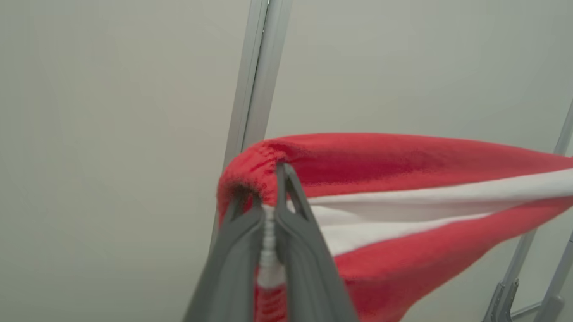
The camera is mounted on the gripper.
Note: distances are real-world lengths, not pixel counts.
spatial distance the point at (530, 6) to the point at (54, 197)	115 centimetres
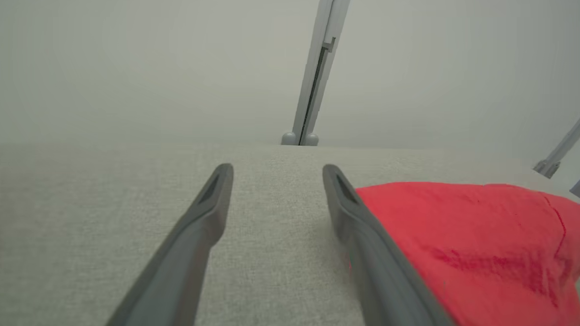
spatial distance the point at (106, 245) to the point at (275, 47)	50 centimetres
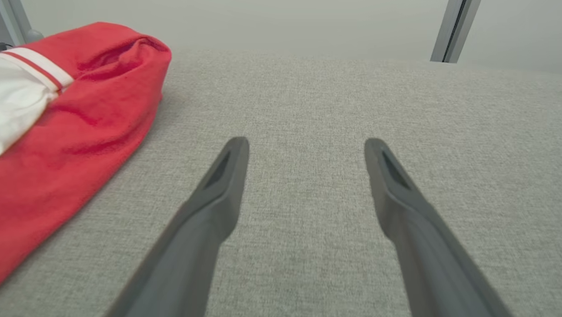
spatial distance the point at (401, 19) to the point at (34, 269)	68 centimetres
